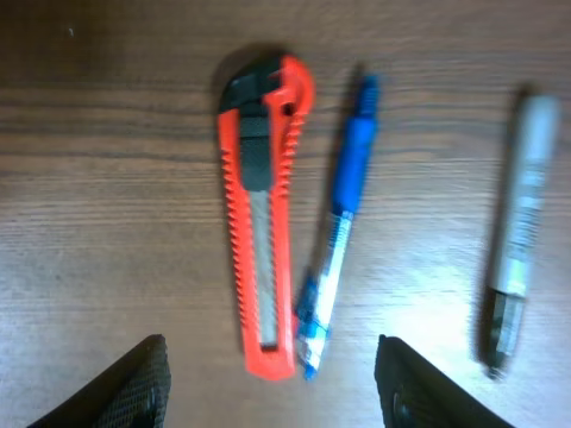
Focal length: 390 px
Q1. Which way should I jog the tool to line it up with the blue pen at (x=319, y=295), left or right? Tell me briefly.
A1. Right, no doubt.

Q2. What is the separation between the fingertips and the orange cutter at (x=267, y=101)? Tell me briefly.
A2. Estimated at 3.8 in.

Q3. How far must the end effector move forward until its tips are level with the blue pen? Tell me briefly.
A3. 3.1 in ahead.

